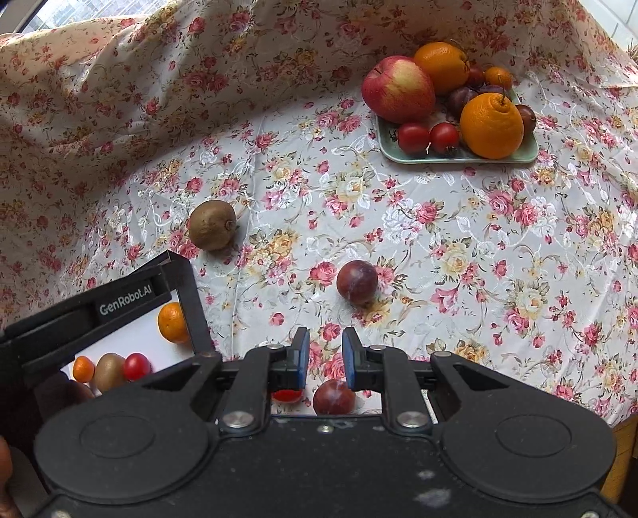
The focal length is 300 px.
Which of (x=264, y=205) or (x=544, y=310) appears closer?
(x=544, y=310)

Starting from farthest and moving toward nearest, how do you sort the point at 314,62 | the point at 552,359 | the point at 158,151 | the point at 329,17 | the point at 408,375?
the point at 158,151, the point at 314,62, the point at 329,17, the point at 552,359, the point at 408,375

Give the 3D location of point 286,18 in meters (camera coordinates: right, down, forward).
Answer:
(-0.044, -0.262, 0.239)

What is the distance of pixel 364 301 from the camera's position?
24.2 cm

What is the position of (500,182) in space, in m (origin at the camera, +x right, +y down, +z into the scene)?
(0.174, -0.080, 0.256)

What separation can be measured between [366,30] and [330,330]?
32.0 cm

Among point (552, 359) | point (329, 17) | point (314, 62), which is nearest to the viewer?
point (552, 359)

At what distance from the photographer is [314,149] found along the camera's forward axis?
311 mm

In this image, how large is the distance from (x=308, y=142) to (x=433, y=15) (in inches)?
8.55

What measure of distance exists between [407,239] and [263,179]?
16.6cm

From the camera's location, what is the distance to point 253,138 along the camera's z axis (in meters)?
0.333

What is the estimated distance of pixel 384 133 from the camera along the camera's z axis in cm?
29.3

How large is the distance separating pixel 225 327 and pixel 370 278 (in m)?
0.152

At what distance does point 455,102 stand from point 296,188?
7.80 inches

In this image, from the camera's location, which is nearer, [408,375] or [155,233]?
[408,375]

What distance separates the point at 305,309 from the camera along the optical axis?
0.268 meters

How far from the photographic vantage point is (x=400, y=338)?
24.5 cm

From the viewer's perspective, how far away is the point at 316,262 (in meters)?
0.277

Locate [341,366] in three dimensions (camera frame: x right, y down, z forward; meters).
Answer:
(0.012, 0.092, 0.249)

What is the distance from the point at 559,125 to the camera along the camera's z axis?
0.256m

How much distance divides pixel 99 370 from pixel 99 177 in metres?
0.318

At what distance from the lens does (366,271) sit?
0.783 ft

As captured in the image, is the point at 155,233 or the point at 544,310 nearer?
the point at 544,310
